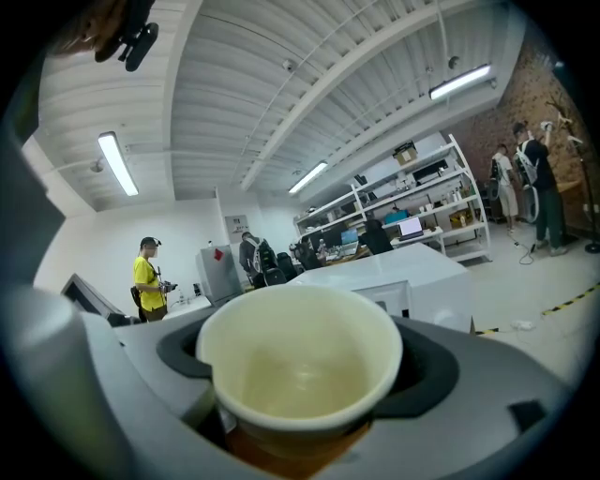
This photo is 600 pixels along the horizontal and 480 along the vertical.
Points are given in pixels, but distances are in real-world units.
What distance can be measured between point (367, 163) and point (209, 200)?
360.5 centimetres

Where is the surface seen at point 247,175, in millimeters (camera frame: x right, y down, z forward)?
(-1113, -1319, 2720)

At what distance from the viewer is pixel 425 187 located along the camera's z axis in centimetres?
174.0

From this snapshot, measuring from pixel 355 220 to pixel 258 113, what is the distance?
2.530 meters

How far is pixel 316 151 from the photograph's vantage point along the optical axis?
2.668 metres

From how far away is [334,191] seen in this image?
4176 mm

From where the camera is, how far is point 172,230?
2.121 metres

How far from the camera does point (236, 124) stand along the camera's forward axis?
1506mm

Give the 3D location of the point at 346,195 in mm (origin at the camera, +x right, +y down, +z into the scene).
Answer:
(925, -868, 2697)

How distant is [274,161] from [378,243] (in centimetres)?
235.6

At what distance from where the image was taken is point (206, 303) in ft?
5.124

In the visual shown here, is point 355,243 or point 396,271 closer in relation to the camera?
point 396,271

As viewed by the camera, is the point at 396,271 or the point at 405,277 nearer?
the point at 405,277

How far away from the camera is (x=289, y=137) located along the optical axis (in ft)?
6.848

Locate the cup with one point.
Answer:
(301, 361)

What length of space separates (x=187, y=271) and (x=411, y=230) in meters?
3.821

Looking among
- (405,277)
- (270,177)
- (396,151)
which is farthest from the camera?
(270,177)

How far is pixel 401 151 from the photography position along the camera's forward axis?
1.874 m
